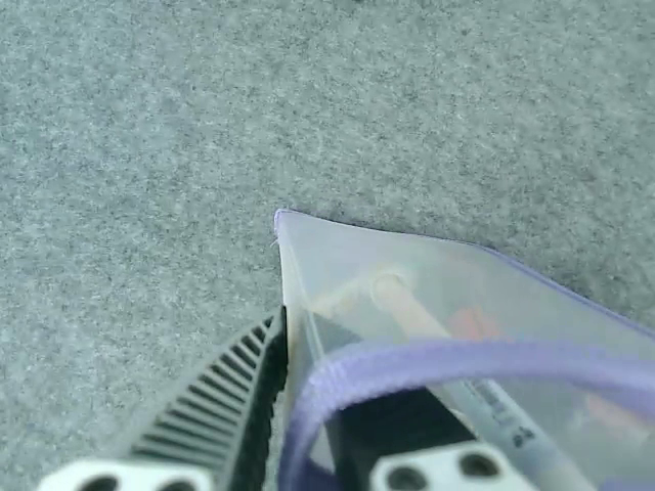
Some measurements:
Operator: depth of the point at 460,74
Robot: About 31.6 centimetres.
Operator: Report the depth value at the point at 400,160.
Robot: About 30.1 centimetres.
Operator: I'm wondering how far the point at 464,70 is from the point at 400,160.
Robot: About 8.0 centimetres.
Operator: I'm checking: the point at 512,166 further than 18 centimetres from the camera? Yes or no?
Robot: Yes.
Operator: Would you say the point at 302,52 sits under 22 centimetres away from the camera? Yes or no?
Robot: No.
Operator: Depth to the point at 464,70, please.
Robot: About 31.7 centimetres.
